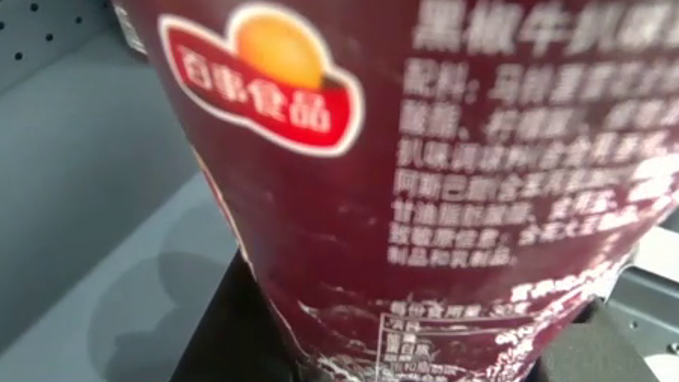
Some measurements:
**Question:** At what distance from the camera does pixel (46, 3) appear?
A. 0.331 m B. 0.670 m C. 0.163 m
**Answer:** A

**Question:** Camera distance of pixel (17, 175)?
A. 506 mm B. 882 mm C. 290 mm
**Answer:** C

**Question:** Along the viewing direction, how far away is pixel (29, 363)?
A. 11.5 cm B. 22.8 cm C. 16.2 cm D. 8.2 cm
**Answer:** B

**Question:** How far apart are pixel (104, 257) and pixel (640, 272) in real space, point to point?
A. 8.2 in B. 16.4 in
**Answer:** B

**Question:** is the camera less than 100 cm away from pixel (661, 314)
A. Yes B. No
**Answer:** A

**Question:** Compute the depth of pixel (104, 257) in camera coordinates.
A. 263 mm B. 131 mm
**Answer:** A

